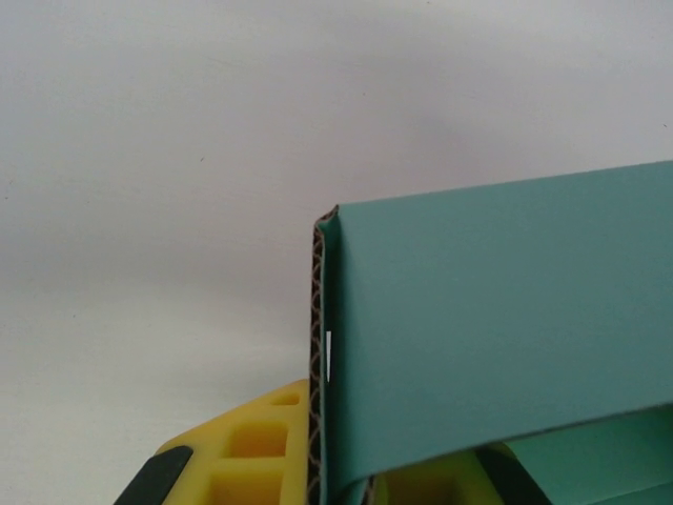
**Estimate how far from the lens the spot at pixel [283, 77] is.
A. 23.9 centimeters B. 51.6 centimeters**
A.

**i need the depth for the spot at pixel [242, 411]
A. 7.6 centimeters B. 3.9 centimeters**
A.

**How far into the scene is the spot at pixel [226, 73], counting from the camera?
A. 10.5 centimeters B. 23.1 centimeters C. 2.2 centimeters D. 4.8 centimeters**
B.

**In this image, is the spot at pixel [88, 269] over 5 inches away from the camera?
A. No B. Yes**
B.

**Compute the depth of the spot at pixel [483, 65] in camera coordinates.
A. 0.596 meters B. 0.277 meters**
B.

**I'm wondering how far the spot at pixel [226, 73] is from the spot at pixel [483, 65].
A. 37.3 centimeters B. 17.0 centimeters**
B.

